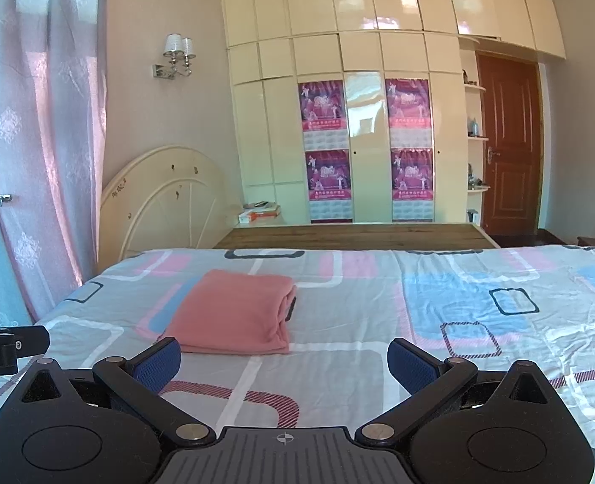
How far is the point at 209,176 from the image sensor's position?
2.153 meters

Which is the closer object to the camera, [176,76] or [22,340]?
[22,340]

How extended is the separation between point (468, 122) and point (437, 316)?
2839 millimetres

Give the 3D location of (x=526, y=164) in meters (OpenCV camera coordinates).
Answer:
(2.577, -0.918, 2.780)

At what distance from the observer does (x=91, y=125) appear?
0.872 m

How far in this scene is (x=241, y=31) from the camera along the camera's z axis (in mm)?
2385

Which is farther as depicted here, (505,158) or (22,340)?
(505,158)

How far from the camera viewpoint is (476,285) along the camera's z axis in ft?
2.172

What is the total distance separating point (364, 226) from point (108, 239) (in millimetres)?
1752

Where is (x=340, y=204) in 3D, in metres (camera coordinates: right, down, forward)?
(0.387, -0.343, 2.831)

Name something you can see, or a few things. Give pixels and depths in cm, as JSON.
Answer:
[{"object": "wardrobe", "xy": [370, 140], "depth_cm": 260.2}, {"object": "brown door", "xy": [508, 148], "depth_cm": 277.0}]

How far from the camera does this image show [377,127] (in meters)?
2.554

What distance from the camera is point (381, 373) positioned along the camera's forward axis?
456mm

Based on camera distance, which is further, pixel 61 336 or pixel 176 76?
pixel 176 76

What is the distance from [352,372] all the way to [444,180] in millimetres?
2598

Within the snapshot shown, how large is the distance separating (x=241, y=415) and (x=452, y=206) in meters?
2.801

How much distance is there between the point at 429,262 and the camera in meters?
0.804

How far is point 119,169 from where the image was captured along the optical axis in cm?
128.8
